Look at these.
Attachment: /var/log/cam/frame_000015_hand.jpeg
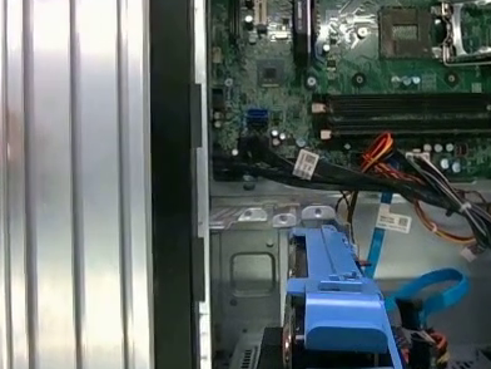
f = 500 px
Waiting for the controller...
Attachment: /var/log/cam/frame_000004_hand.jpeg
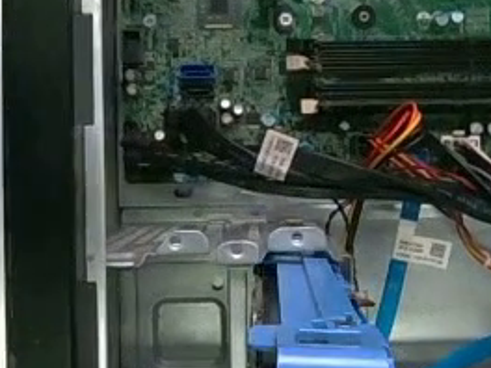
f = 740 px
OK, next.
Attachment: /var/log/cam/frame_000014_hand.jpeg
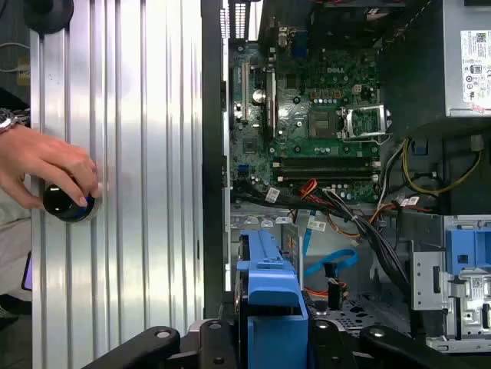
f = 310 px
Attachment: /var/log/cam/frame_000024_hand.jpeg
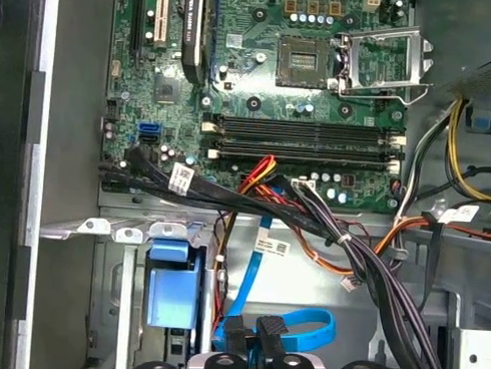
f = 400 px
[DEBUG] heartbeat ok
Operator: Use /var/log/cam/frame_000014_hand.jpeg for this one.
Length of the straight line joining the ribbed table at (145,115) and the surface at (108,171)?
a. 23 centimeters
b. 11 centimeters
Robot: b.
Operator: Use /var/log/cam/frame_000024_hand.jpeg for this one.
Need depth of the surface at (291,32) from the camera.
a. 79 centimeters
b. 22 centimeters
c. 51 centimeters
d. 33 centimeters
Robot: d.
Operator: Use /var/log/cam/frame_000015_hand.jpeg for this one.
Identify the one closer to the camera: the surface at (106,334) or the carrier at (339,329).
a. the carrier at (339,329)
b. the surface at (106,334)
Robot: a.
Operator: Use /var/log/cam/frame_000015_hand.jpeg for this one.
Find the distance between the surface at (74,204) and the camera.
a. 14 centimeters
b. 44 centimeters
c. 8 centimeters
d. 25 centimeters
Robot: b.
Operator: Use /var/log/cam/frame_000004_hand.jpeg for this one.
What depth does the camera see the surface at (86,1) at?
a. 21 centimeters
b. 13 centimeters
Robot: a.
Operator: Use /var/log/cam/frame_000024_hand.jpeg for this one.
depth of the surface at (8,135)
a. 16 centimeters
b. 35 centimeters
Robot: a.
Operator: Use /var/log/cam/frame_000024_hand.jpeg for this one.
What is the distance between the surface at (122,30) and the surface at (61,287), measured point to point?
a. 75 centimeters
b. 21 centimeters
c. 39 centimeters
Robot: b.
